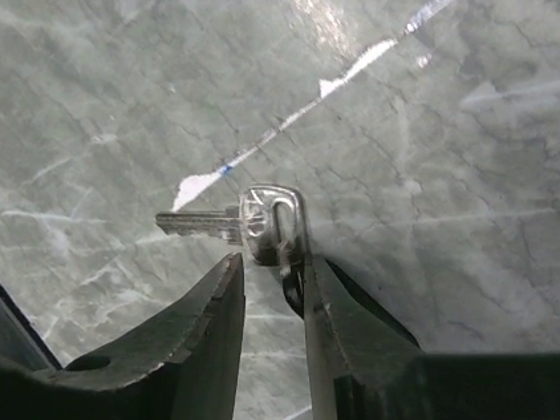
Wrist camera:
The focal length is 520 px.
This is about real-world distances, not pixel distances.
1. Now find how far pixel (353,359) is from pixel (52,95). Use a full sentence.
The segment joining pixel (52,95) and pixel (353,359) has a length of 143 millimeters.
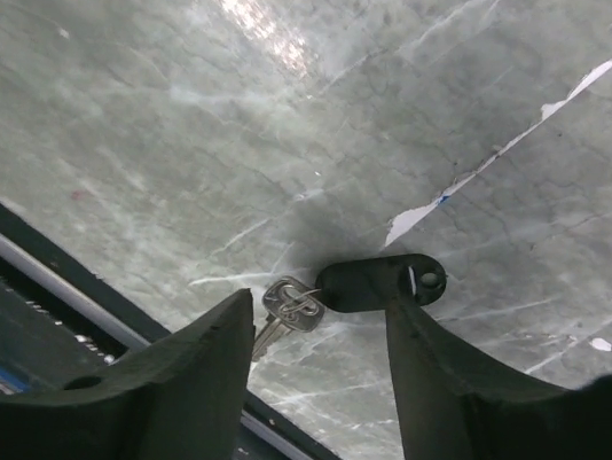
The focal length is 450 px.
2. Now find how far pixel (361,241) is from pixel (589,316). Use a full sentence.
The segment joining pixel (589,316) and pixel (361,241) has a length of 87 millimeters.
